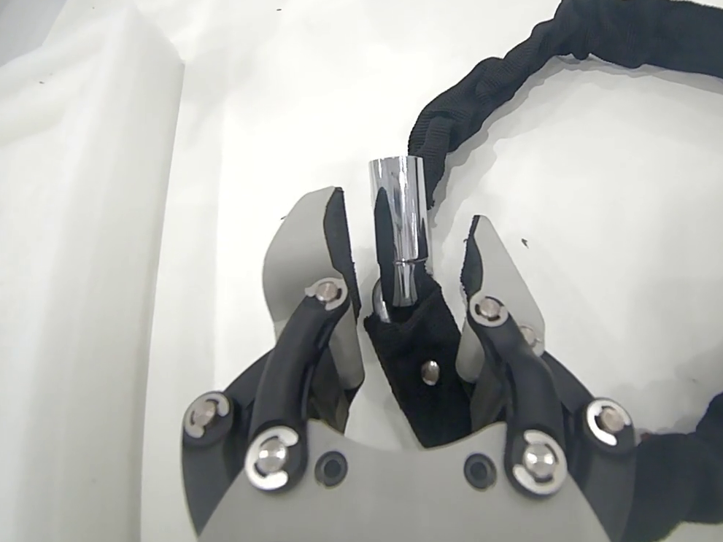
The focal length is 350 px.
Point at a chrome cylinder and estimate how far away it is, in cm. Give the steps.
Location: (396, 179)
Edges: (396, 156), (406, 306)
Span in pixels = √((406 − 396)² + (306 − 156)²) = 150 px
Real span ≈ 4.8 cm
Distance from the camera = focal length × real span / span in pixels = 350 × 4.8 / 150 = 11.2 cm
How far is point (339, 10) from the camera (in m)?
0.233
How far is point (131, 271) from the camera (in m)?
0.156
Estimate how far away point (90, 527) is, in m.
0.103
